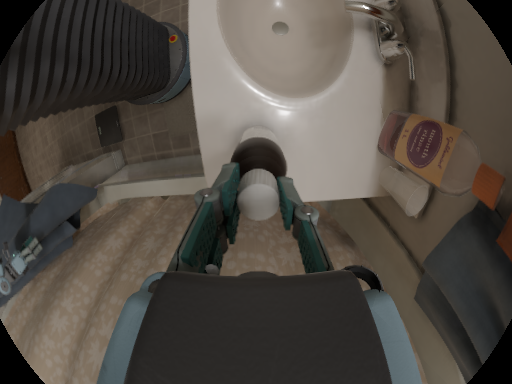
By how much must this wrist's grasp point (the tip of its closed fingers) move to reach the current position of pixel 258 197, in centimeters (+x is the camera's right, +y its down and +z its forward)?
(0.0, 0.0, -0.6)

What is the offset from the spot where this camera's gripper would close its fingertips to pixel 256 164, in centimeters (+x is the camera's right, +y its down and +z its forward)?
(-0.1, -2.9, 2.3)

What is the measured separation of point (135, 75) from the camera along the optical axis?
42.1 centimetres

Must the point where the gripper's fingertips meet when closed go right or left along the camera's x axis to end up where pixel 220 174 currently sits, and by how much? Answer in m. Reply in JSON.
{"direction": "left", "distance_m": 0.027}

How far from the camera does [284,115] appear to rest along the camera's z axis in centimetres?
28.1

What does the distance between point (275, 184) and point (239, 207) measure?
0.111 feet

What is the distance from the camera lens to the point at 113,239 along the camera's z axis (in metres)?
0.510

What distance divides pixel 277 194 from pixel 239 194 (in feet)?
0.091

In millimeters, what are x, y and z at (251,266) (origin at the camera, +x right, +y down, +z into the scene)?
(-12, 191, 412)

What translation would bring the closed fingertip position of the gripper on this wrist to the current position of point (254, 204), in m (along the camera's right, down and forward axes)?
(-0.003, 0.005, -0.003)

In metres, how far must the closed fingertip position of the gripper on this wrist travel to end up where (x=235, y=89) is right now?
0.223

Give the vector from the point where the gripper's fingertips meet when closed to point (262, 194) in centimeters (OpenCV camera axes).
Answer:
(0.3, -0.2, -0.8)

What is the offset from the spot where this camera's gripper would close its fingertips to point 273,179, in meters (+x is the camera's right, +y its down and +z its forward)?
(0.013, -0.014, 0.010)

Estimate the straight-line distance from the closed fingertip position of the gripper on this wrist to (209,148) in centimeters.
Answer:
21.8

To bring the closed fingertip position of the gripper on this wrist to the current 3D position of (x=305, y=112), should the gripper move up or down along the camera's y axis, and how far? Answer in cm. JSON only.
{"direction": "up", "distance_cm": 14.6}

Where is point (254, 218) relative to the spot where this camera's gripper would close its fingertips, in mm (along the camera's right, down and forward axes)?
(-3, 17, 3)

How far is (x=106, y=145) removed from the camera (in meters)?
1.014

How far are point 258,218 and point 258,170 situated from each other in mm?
40

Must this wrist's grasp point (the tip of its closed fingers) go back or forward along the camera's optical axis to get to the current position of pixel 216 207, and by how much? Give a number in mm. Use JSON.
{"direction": "back", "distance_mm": 40}

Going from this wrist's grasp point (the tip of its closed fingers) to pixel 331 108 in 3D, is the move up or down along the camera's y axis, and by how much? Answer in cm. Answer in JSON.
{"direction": "up", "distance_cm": 15.8}
